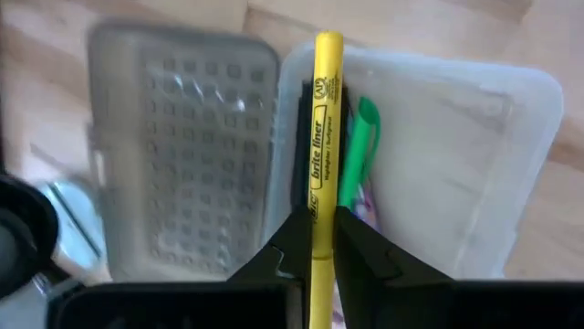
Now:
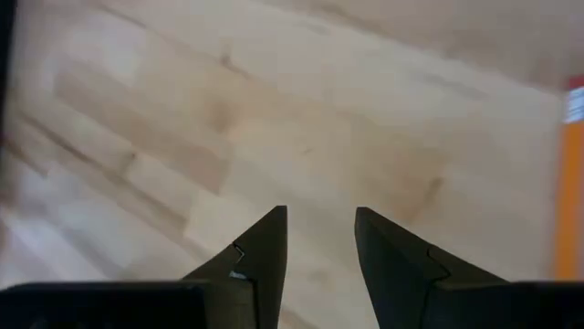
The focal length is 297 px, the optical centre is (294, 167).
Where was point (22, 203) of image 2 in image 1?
out of view
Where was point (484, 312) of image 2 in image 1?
on the gripper
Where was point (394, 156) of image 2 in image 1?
out of view
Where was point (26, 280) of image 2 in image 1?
[56, 90]
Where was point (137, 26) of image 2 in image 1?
out of view
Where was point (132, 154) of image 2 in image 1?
out of view
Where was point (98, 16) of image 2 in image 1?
out of view
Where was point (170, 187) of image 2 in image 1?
out of view
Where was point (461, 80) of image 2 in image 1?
out of view
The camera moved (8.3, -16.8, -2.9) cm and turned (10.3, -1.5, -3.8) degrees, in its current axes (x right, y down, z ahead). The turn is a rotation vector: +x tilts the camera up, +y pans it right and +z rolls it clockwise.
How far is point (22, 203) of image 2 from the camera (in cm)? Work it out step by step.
In image 1: out of view, so can't triangulate
Estimated depth ≈ 32.9 cm
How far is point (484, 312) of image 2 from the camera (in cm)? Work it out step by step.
In image 1: it moves with the camera, so can't triangulate
Estimated depth ≈ 4.4 cm
